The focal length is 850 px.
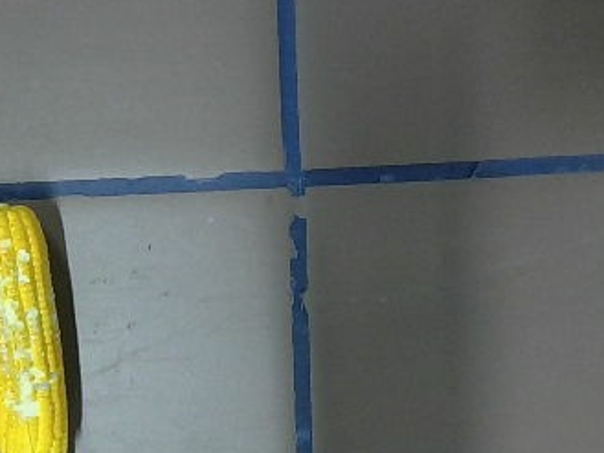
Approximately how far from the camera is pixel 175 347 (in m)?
0.497

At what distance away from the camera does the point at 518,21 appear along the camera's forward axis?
488 mm

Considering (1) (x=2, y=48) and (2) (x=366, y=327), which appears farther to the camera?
(2) (x=366, y=327)

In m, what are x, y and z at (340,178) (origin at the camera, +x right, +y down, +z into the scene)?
(0.021, -0.027, 0.492)

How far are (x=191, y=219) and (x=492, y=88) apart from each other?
7.22 inches

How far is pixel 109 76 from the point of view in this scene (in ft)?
1.557

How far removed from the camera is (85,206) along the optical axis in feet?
1.584

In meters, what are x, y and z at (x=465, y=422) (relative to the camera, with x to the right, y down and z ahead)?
(0.097, 0.117, 0.515)

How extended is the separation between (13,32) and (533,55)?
28.8 centimetres

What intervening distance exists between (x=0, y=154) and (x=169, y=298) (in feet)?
0.417

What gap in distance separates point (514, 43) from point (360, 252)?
142 mm

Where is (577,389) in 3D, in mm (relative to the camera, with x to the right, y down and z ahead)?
(162, 97, 517)

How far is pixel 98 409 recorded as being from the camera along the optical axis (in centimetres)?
49.8

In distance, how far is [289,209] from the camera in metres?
0.492

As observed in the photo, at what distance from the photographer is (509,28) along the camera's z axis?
48.8 centimetres

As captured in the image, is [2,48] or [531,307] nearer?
[2,48]

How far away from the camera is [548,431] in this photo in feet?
1.704

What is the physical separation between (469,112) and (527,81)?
1.41 inches

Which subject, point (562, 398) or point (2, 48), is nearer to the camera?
point (2, 48)

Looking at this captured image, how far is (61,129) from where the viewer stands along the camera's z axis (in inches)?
18.76

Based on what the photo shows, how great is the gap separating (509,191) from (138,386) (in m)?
0.243
